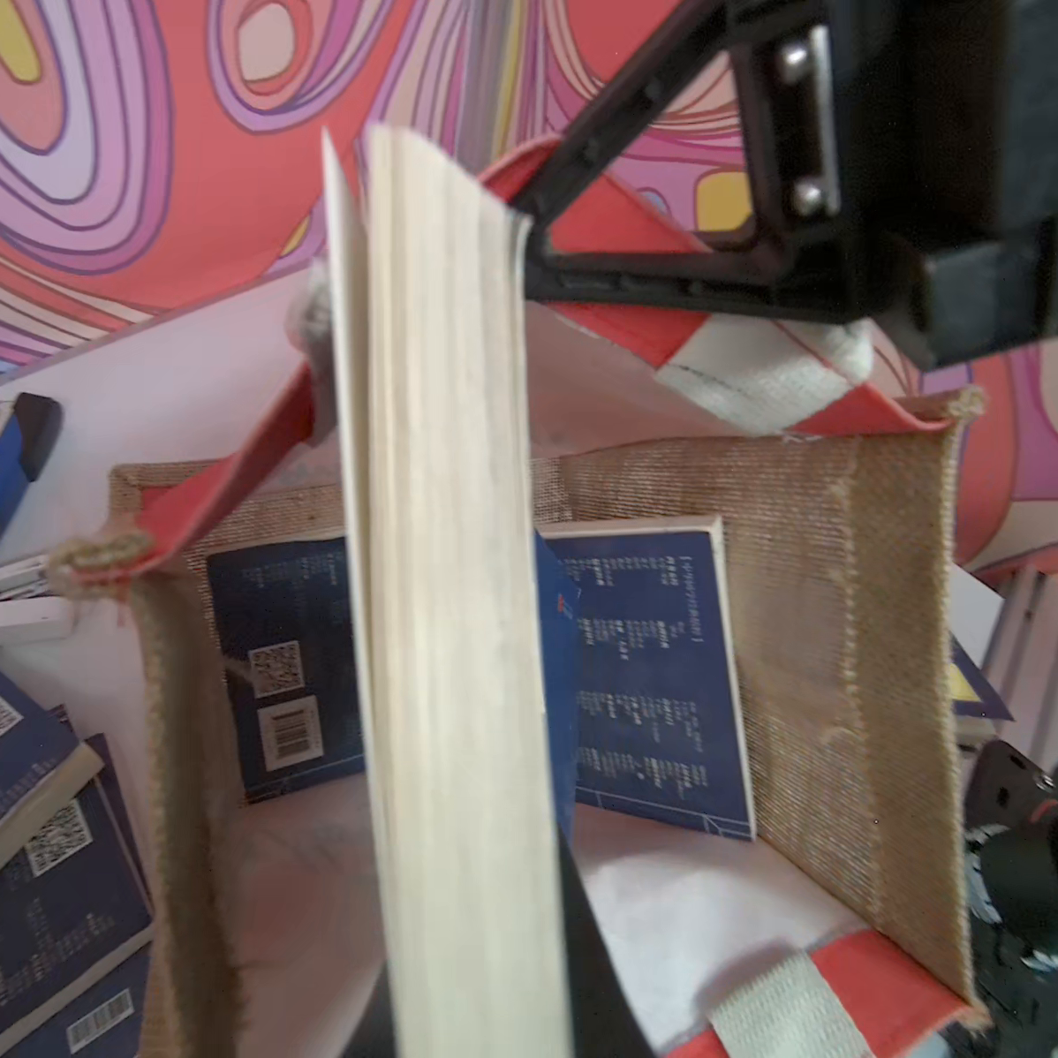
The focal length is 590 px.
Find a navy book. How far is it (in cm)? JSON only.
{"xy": [663, 761], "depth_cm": 26.7}
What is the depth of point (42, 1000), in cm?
25.8
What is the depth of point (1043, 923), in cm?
32.4
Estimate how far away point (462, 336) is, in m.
0.06
